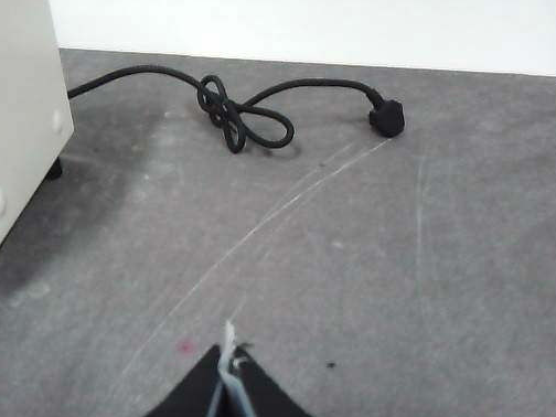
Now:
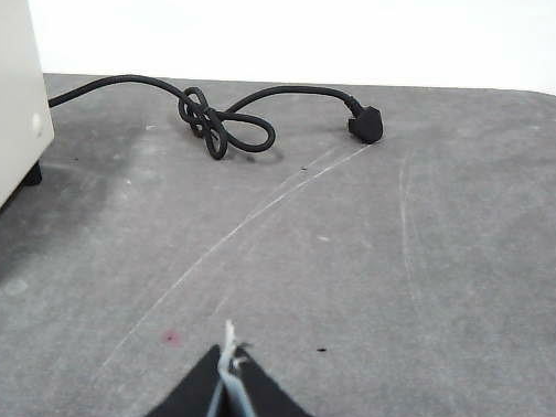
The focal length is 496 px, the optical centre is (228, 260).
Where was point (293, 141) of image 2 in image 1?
[312, 133]
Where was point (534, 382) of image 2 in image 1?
[536, 405]
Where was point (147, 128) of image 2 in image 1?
[165, 115]
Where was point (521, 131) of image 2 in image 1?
[546, 126]
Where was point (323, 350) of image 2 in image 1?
[333, 365]
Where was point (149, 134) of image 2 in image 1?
[167, 121]
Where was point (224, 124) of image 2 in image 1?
[242, 116]
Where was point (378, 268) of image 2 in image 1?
[391, 279]
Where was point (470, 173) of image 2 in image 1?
[490, 174]
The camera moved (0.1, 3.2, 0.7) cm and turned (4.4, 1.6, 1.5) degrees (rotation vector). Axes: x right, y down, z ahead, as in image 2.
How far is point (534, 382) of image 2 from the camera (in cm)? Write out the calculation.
In image 1: (536, 405)
Lens distortion: small
Without the rotation = (536, 405) rotated by (-4.4, -1.6, -1.5) degrees = (529, 436)
Shift in y = 436 − 382 = 54 px
Pixels from centre = 436 − 260 = 176 px
Depth = (focal length × move down − pixels from centre × move ahead) / shift = (496 × 3.2 − 176 × 0.7) / 54 = (1587.2 − 123.2) / 54 = 1464 / 54 = 27.1 cm
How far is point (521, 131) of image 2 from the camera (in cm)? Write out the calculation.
In image 1: (546, 126)
Lens distortion: small
Without the rotation = (546, 126) rotated by (-4.4, -1.6, -1.5) degrees = (518, 160)
Shift in y = 160 − 131 = 29 px
Pixels from centre = 160 − 260 = -100 px
Depth = (focal length × move down − pixels from centre × move ahead) / shift = (496 × 3.2 − (-100) × 0.7) / 29 = (1587.2 − (-70)) / 29 = 1657.2 / 29 = 57.1 cm
